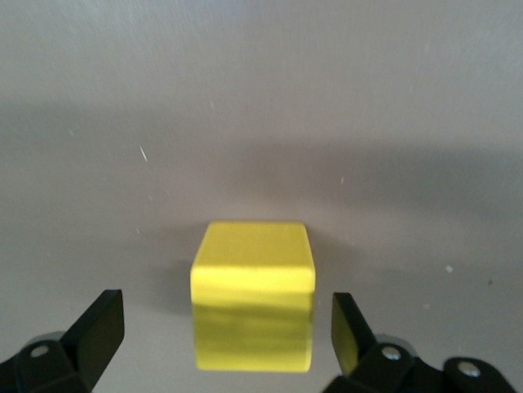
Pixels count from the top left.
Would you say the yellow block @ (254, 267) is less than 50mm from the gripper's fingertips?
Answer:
Yes
